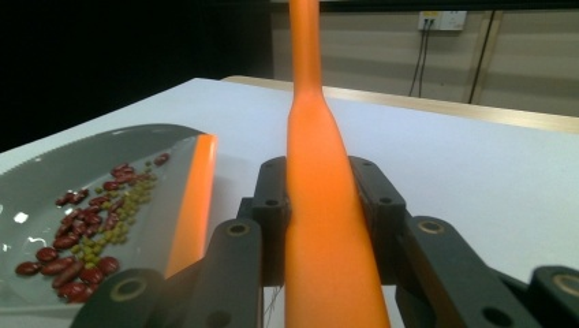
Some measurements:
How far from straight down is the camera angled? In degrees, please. around 58 degrees
